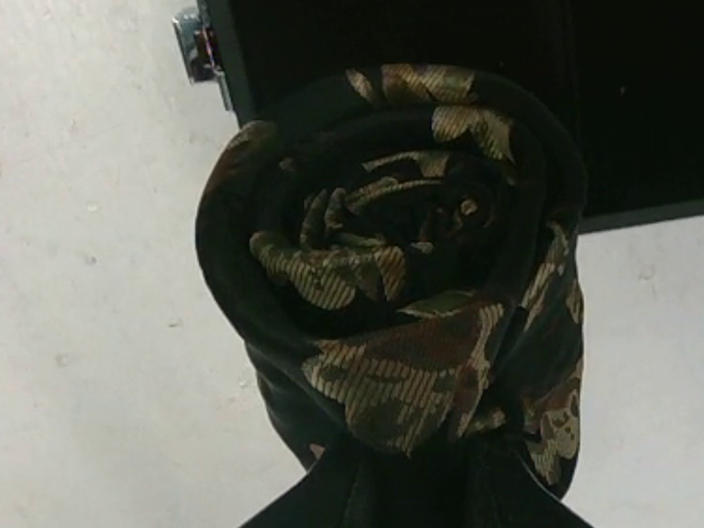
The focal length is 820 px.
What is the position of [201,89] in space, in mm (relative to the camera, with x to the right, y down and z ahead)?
(-48, -56, 278)

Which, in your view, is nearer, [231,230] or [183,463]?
[231,230]

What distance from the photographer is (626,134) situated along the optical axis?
8.54 inches

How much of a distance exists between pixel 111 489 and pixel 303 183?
0.26 meters

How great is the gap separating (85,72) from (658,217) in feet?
0.60

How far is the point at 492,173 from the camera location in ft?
0.50

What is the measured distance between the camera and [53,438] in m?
0.35

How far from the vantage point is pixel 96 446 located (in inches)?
13.79

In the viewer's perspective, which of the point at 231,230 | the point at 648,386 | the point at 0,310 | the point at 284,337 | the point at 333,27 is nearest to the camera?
the point at 284,337

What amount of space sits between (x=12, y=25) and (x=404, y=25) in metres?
0.13

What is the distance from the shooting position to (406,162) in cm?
15.8

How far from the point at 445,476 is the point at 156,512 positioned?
0.924 ft

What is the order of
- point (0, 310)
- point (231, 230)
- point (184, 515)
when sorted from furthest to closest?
1. point (184, 515)
2. point (0, 310)
3. point (231, 230)

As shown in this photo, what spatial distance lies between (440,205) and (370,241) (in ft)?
0.05

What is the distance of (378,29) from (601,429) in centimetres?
22.5

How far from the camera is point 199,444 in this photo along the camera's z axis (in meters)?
0.35

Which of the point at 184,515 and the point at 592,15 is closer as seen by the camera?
the point at 592,15

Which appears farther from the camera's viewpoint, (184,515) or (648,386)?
(184,515)

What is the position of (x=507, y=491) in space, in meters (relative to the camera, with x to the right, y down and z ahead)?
(0.020, 0.029, 0.099)

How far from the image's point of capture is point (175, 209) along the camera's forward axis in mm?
298

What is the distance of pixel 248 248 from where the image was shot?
141 millimetres

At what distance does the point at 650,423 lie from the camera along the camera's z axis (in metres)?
0.35

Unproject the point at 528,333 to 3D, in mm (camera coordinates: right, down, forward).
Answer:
(28, 11, 127)
